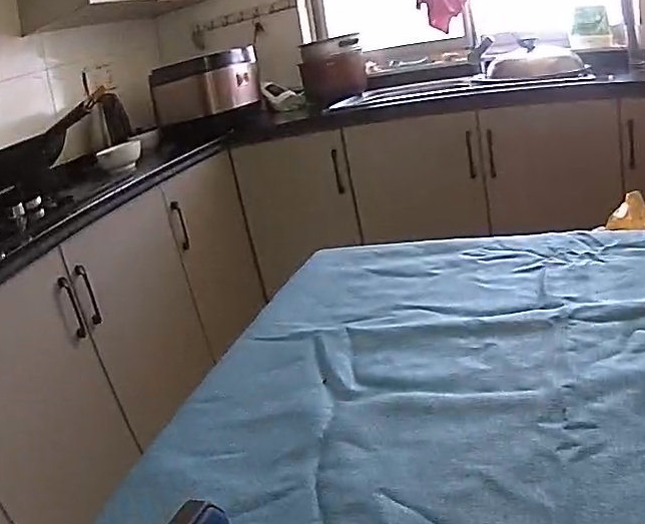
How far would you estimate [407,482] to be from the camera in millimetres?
353

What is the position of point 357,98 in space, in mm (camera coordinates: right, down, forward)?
(96, -534, 1983)

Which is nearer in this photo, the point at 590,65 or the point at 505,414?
the point at 505,414

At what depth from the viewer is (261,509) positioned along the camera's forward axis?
14.26 inches

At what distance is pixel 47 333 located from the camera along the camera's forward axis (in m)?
1.102

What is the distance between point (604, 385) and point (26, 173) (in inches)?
53.03

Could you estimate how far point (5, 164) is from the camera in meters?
1.282

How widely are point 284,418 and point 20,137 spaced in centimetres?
162.0

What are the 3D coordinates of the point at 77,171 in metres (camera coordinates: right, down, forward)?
(-0.719, -0.266, 1.677)

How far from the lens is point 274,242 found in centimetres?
187.6

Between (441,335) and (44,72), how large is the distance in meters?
1.759

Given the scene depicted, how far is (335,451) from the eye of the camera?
15.72 inches

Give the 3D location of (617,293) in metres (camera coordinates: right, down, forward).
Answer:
(0.267, 0.026, 0.516)

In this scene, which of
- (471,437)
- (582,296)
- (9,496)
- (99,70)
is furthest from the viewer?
(99,70)

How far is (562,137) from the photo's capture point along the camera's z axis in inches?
58.33

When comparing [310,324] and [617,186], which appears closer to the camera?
[310,324]

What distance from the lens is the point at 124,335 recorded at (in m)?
1.326

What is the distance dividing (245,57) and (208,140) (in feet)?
0.892

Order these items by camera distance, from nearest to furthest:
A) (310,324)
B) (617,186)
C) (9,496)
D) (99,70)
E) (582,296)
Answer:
(582,296) < (310,324) < (9,496) < (617,186) < (99,70)

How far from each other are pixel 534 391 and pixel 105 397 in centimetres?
105.2

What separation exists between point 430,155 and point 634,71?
0.653 meters

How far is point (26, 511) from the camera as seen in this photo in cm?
97.1
